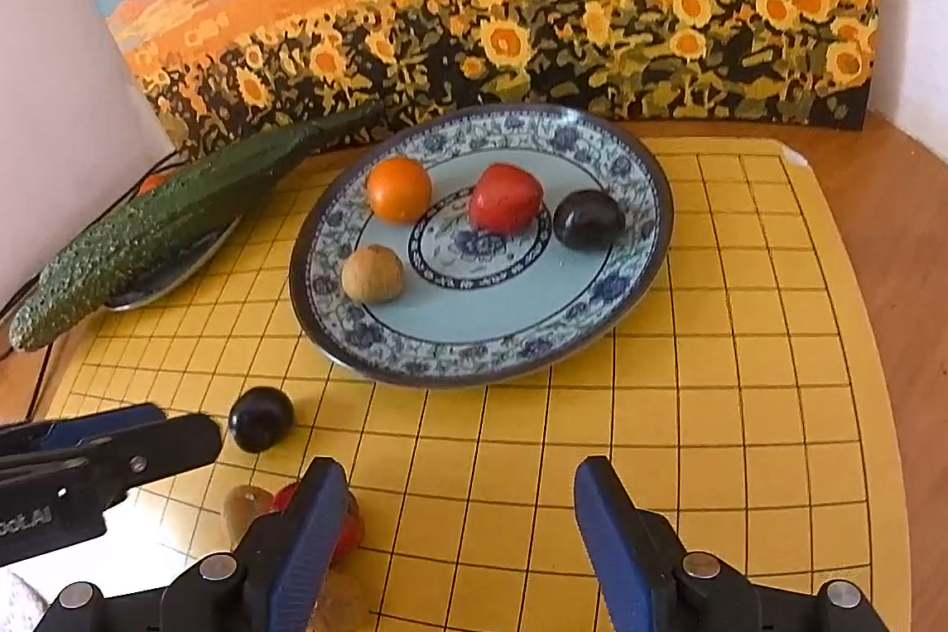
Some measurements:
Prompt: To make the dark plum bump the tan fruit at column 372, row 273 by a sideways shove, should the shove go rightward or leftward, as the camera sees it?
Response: Leftward

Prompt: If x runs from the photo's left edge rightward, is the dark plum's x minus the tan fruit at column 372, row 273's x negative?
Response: No

